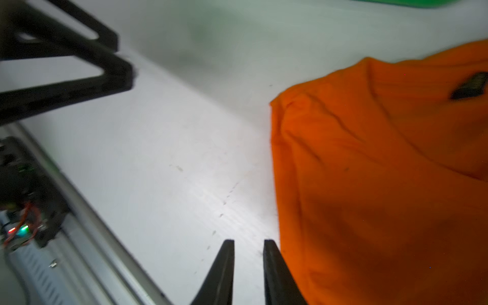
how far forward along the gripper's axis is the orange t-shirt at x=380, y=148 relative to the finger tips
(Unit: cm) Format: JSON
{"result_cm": 5.8}

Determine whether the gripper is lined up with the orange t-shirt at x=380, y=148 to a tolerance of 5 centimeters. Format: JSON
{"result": false}

